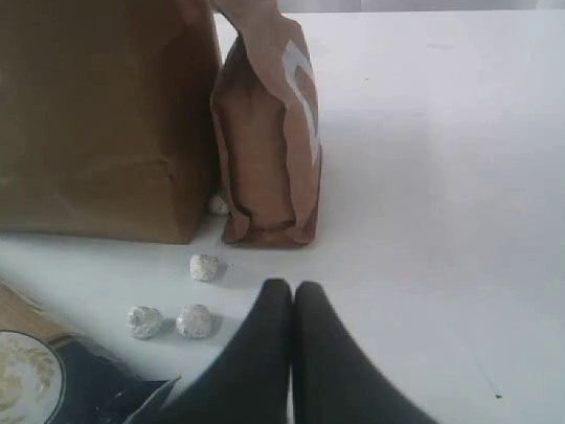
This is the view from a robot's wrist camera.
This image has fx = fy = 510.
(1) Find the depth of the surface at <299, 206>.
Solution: 0.343 meters
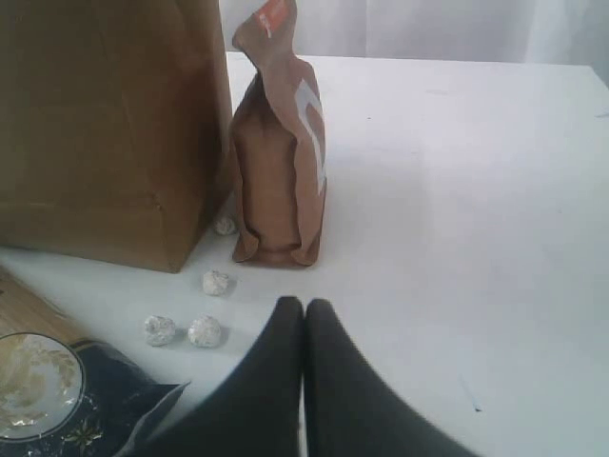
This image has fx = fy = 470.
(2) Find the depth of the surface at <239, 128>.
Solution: 0.293 meters
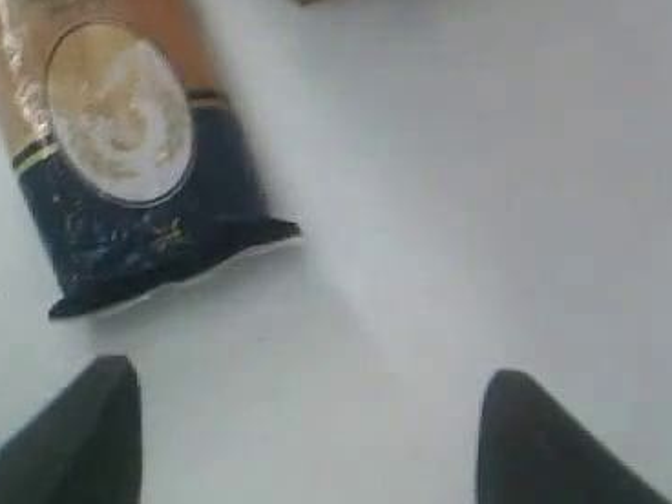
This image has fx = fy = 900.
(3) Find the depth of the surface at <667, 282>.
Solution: 0.415 meters
